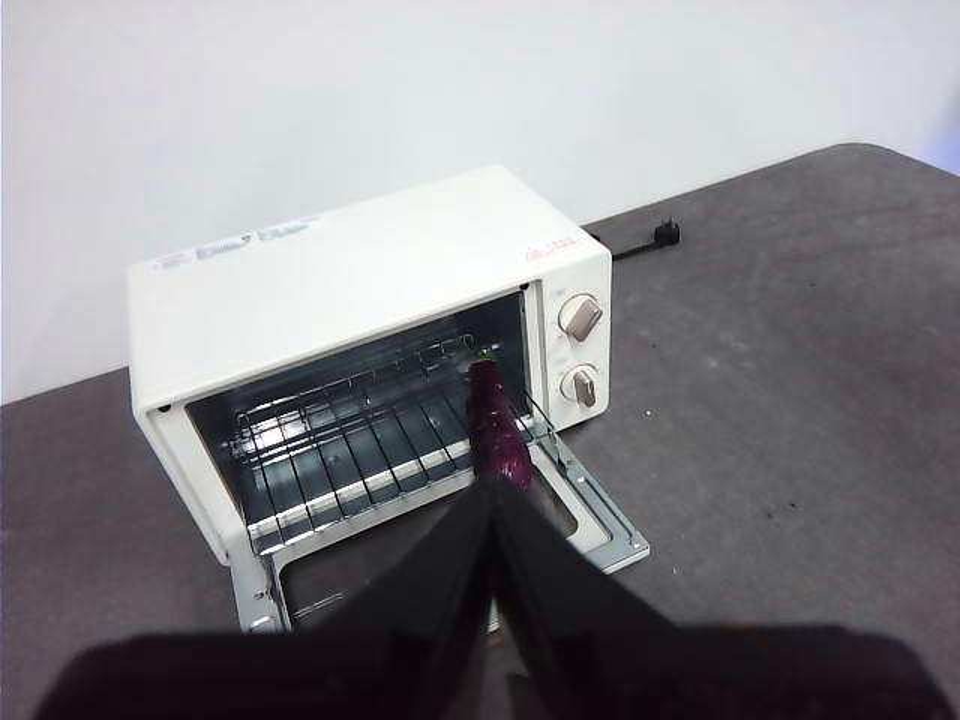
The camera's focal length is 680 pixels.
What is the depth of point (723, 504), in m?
0.584
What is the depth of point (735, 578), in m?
0.531
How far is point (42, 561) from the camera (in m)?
0.621
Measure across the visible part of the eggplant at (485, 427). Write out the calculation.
Real size ≈ 3.9 cm
Opposite edges: (470, 433), (514, 418)
Size in pixels = √((514 − 470)² + (433 − 418)²) = 46 px
